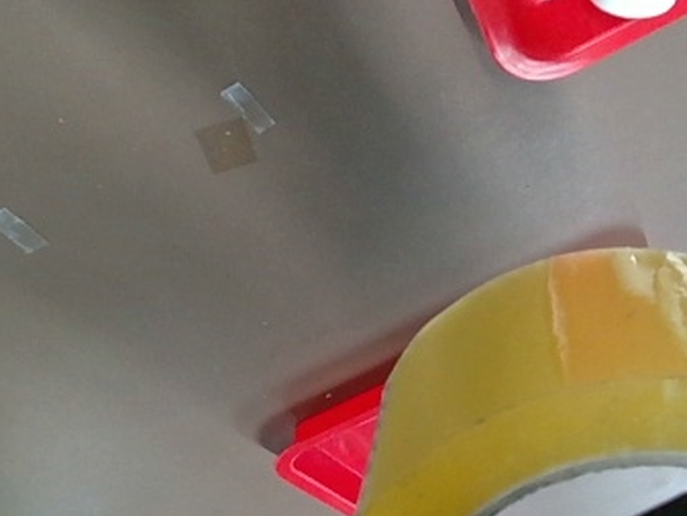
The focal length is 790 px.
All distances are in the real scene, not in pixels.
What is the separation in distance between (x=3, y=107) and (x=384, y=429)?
0.922 feet

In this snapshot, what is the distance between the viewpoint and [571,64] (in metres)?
0.377

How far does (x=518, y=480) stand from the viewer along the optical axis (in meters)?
0.124

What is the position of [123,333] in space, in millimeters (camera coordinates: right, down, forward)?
(-132, 46, 500)

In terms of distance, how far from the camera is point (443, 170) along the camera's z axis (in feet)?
1.491

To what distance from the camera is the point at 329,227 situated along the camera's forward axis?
0.469m

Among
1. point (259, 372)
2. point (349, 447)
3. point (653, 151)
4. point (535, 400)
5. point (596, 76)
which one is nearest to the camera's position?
point (535, 400)

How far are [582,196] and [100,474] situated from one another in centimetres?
41.0

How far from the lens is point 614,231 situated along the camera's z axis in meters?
0.529

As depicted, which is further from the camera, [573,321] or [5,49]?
[5,49]

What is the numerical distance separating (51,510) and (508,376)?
0.604m

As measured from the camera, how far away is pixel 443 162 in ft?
1.477

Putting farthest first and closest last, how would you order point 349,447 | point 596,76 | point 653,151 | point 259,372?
point 349,447 > point 259,372 > point 653,151 > point 596,76

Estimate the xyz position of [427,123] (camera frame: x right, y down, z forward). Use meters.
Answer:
(0.046, -0.072, 0.426)

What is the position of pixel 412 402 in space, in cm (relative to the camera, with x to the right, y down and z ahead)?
(1.3, 2.7, 14.6)

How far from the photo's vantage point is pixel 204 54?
36.6 cm

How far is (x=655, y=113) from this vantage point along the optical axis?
0.454m

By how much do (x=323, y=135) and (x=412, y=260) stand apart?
12.4 cm

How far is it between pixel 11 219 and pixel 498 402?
34.9 cm

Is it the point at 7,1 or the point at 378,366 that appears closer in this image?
the point at 7,1

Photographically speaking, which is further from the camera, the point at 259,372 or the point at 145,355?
the point at 259,372

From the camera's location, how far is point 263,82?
38.5cm
